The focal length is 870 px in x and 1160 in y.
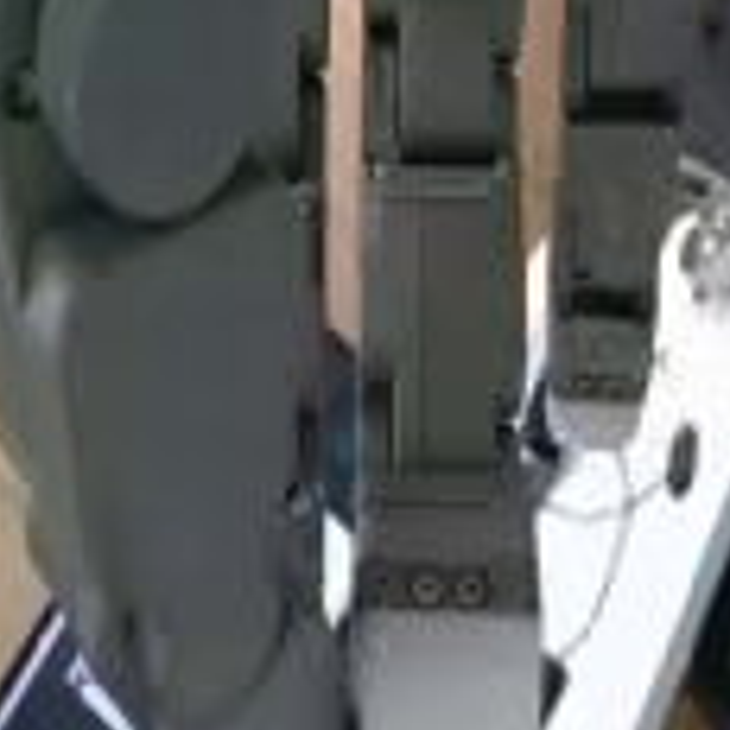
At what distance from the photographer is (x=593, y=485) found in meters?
0.906

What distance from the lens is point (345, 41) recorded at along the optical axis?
110.63 inches

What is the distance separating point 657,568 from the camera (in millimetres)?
708

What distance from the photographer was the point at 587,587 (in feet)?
2.615

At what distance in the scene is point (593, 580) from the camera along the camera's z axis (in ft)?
2.594

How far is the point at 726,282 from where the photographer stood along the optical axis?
83.1 centimetres
